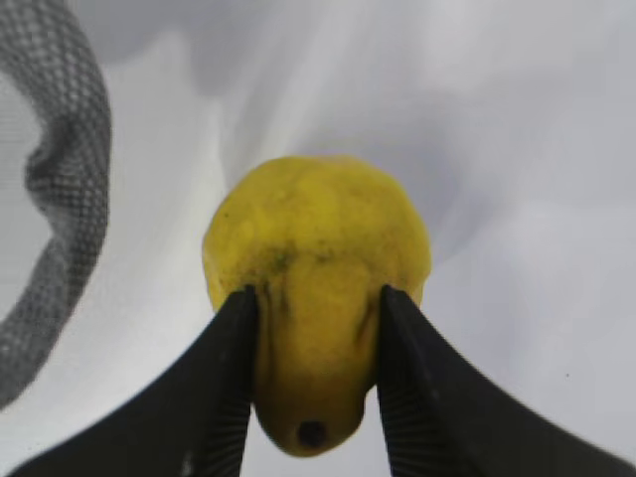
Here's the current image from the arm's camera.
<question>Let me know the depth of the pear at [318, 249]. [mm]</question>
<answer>109</answer>
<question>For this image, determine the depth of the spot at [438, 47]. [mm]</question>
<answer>201</answer>
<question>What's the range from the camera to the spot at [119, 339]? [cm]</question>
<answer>19.4</answer>
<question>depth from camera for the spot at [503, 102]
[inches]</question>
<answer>8.4</answer>
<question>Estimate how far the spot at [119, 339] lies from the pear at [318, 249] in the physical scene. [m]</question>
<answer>0.123</answer>
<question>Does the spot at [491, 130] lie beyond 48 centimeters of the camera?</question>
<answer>no</answer>
